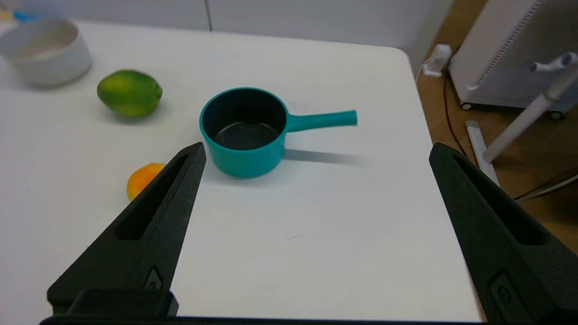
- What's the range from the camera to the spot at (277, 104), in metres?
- 0.400 metres.
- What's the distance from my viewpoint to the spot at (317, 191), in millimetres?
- 395 millimetres.
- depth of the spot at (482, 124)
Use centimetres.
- 161.7 centimetres.
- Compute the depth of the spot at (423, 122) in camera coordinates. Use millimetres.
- 487 millimetres.
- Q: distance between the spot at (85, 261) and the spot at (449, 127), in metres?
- 1.784 metres.
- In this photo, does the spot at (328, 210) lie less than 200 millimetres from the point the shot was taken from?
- No.
